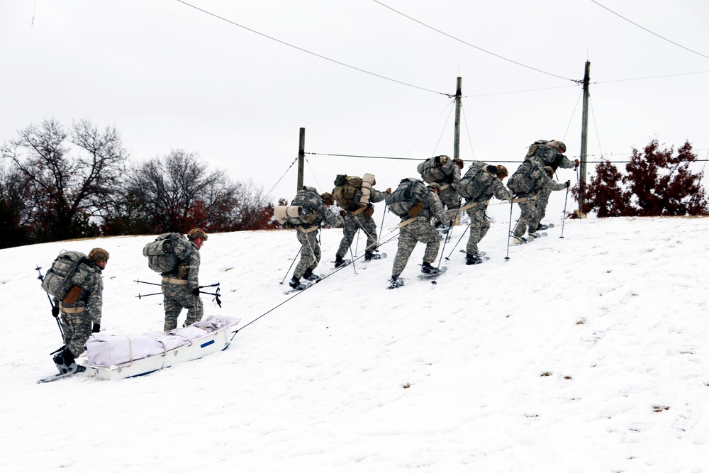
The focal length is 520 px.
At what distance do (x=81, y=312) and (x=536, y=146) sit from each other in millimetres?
10405

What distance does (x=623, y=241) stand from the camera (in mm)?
10953

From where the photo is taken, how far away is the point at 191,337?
29.1 feet

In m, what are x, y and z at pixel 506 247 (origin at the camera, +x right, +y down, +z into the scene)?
(3.66, 0.26, 12.47)

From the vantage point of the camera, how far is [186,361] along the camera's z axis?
28.7 feet

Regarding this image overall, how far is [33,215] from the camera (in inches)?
1811

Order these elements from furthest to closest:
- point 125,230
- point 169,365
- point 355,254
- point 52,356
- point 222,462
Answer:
1. point 125,230
2. point 355,254
3. point 52,356
4. point 169,365
5. point 222,462

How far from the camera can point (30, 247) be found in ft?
65.6

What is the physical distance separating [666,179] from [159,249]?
16.8 meters

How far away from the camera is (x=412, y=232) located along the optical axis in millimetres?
10711

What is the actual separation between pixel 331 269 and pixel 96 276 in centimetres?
584

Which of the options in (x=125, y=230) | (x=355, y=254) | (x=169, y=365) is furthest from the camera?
(x=125, y=230)

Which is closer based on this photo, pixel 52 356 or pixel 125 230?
pixel 52 356

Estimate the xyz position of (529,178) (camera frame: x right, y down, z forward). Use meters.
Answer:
(4.03, -1.34, 11.95)

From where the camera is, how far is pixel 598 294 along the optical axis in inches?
324

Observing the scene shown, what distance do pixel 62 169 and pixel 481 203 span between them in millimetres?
44534

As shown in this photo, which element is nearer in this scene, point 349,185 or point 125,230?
point 349,185

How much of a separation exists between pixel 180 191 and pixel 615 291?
46.5 metres

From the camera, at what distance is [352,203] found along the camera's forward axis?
12.5 metres

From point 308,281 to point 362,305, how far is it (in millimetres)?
2678

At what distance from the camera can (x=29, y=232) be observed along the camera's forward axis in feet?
133

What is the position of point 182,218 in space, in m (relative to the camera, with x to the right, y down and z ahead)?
(-14.46, -1.55, 43.53)
